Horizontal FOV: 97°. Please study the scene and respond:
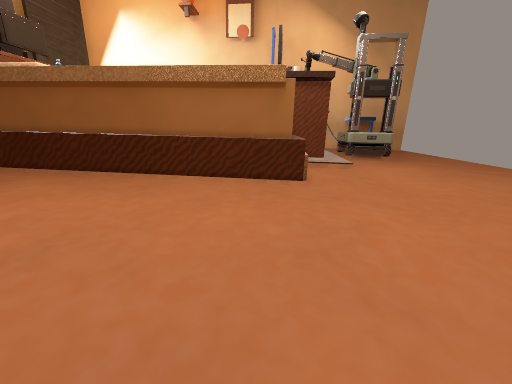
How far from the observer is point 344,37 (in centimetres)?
316.6

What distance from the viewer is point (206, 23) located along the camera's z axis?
3.314 m

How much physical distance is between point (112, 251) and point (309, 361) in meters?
0.445

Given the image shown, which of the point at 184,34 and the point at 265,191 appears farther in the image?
the point at 184,34

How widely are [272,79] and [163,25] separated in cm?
329.3

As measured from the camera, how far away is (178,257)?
476mm

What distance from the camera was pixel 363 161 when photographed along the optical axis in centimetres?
209.1

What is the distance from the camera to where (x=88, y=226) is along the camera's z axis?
613mm

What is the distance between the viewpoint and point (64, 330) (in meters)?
0.301

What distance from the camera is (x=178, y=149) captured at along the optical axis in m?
1.252

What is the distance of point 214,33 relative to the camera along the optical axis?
10.947 feet

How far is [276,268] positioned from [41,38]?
11.726 feet

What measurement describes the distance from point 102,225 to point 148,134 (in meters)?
0.835

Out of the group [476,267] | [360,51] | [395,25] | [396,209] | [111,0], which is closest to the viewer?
[476,267]

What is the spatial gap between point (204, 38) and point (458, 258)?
3.956 metres

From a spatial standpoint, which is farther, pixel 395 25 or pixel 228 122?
pixel 395 25

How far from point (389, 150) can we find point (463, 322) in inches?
99.11

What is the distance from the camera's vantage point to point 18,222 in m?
0.628

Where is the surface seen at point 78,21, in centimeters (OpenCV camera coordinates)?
(-255.4, -245.3, 325.1)

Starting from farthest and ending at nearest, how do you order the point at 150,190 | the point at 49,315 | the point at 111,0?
the point at 111,0
the point at 150,190
the point at 49,315

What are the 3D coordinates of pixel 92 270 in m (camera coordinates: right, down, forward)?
(-0.309, 0.148, 0.427)

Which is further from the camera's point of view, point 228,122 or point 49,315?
point 228,122

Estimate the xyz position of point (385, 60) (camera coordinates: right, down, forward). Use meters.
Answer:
(1.824, -1.852, 3.183)
